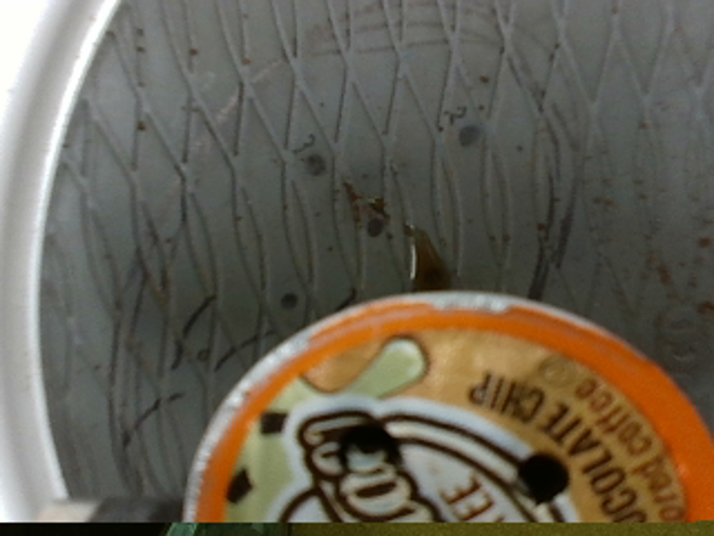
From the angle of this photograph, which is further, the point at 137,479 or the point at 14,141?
the point at 137,479

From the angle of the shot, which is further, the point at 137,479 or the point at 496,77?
the point at 137,479

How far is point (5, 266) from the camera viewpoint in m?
0.135

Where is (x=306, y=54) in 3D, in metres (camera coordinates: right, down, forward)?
(-0.012, -0.040, 0.128)

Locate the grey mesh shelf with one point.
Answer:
(268, 179)

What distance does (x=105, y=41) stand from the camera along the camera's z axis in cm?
12.8

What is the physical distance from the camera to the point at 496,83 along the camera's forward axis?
129 millimetres

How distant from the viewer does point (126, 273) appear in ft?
0.459

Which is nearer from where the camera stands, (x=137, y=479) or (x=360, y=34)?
(x=360, y=34)

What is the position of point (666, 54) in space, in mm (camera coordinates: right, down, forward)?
(55, -39, 128)

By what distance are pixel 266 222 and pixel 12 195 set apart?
0.157ft

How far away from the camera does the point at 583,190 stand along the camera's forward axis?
13.4 cm

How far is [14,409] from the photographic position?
143 mm

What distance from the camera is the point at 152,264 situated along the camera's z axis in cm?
13.9

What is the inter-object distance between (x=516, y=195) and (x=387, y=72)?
0.114 feet

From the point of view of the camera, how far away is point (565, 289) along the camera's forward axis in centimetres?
13.9

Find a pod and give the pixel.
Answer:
[458, 425]

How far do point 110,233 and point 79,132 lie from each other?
0.066ft

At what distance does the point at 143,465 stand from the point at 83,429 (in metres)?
0.015
